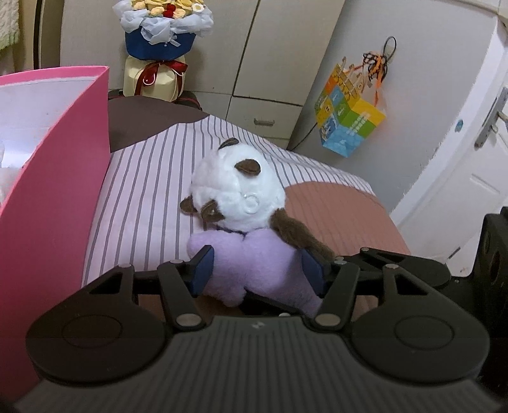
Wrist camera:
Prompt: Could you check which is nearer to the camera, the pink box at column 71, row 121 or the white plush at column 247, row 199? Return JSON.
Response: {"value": "pink box"}

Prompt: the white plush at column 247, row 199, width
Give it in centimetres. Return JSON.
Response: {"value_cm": 7.0}

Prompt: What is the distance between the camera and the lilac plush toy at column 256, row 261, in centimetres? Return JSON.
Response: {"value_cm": 15.2}

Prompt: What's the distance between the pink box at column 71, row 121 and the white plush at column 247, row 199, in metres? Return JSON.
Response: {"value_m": 0.134}

